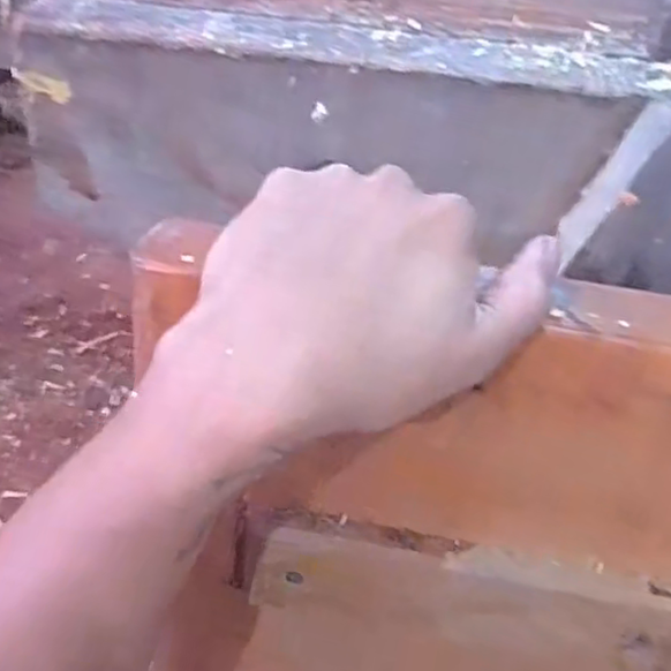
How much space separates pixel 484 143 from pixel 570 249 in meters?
0.072

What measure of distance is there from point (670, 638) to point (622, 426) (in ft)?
0.324

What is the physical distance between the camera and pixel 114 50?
40.8 cm

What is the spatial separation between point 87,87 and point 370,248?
0.847 ft

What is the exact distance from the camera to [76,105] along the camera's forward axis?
42.4cm

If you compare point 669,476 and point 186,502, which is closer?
point 186,502

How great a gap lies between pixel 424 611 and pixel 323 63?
272mm

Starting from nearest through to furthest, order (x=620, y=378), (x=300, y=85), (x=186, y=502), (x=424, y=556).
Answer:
1. (x=186, y=502)
2. (x=620, y=378)
3. (x=424, y=556)
4. (x=300, y=85)

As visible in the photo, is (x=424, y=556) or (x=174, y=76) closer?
(x=424, y=556)

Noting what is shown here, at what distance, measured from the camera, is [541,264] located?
24.6cm

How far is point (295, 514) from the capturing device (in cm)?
30.0

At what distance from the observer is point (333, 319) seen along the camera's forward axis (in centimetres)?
22.2

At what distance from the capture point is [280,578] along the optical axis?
0.991 ft

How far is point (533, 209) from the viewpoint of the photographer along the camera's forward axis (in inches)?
16.61

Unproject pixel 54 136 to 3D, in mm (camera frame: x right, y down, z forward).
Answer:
(-158, -110, 434)

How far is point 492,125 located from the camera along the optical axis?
0.403 metres

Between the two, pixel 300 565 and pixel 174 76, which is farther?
pixel 174 76

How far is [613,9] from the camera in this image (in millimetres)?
480

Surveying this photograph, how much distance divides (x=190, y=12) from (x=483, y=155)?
0.176 m

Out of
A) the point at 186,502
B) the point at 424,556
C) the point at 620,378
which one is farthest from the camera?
the point at 424,556

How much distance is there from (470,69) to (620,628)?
27.8 cm

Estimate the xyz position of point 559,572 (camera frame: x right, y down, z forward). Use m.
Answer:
(0.091, 0.097, 0.292)

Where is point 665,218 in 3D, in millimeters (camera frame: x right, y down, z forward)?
(164, -56, 380)
